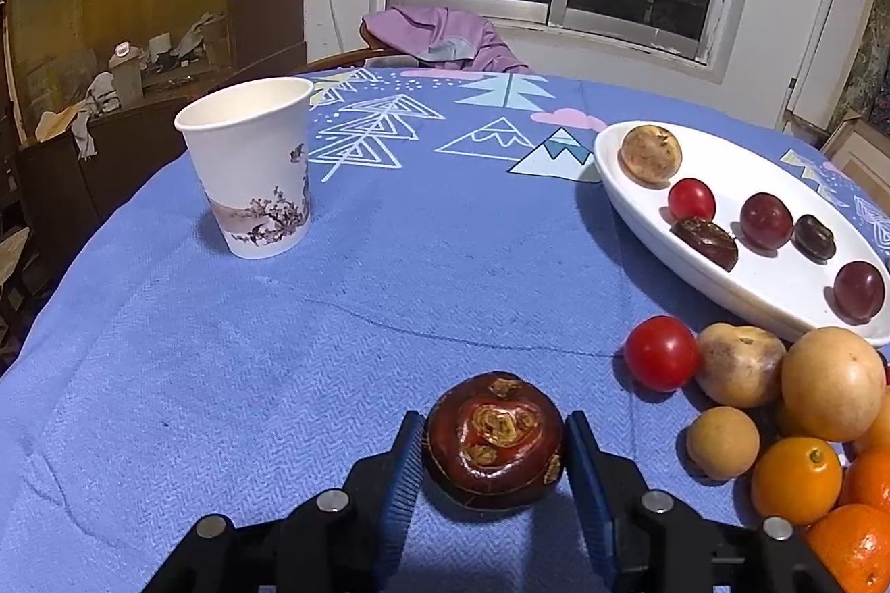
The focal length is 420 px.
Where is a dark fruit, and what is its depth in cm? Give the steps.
Position in the image: (493, 435)
Edges: (425, 440), (560, 440)
Span in pixels = 560 − 425 = 135 px
True span ≈ 3.7 cm
Distance from the camera = focal length × true span / span in pixels = 420 × 3.7 / 135 = 11.5 cm
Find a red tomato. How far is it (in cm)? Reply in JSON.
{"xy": [659, 349], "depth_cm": 14.9}
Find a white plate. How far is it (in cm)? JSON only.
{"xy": [782, 292], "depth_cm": 21.4}
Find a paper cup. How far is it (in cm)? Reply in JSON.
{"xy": [242, 133], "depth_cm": 14.2}
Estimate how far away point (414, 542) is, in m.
0.115
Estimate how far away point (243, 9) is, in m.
0.665
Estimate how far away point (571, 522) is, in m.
0.125
